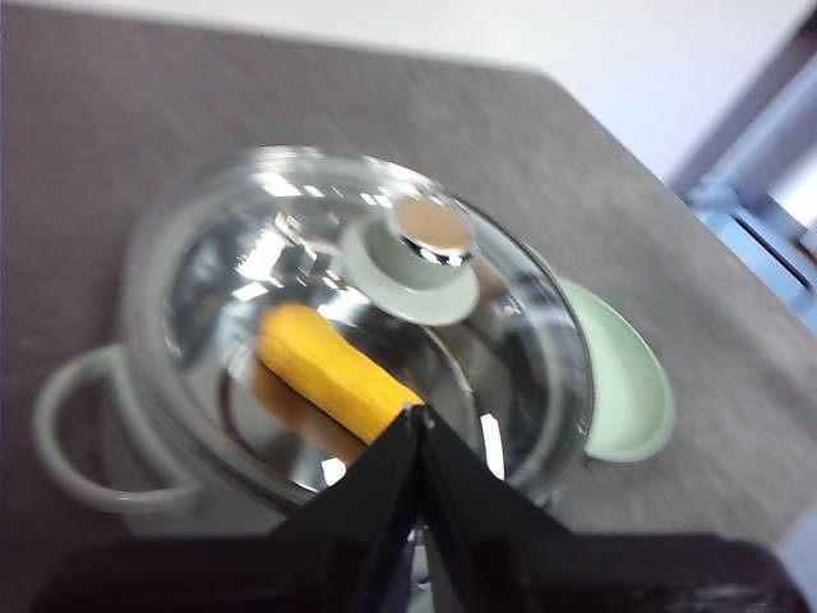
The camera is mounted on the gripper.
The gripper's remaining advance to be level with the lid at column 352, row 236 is 15.0 centimetres.
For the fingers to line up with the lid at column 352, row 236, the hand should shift 3.0 centimetres to the left.
